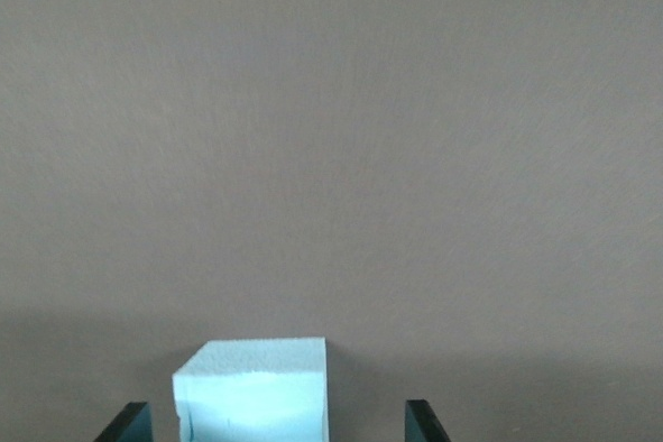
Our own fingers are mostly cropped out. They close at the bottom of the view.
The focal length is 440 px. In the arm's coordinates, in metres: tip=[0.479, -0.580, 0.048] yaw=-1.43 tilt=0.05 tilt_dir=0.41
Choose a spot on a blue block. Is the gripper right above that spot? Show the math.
Blue block: pixel (254, 429)
Where the gripper would land: (280, 429)
Gap right in the picture ~ -0.010 m
Gap up in the picture ~ 0.001 m
Picture right, in the arm's axes = (cos(yaw), sin(yaw)) = (cos(-1.43), sin(-1.43)) = (0.140, -0.990)
Picture up, in the arm's axes = (-sin(yaw), cos(yaw)) = (0.990, 0.140)
Move = gap right * picture right + gap up * picture up = -0.010 * (0.140, -0.990) + 0.001 * (0.990, 0.140) = (0.000, 0.010) m
Goal = tip + move = (0.479, -0.580) + (0.000, 0.010) = (0.479, -0.570) m
Length of the move = sqrt(0.000**2 + 0.010**2) = 0.010 m
Lined up (within 0.02 m)? 0.010 < 0.02, so yes
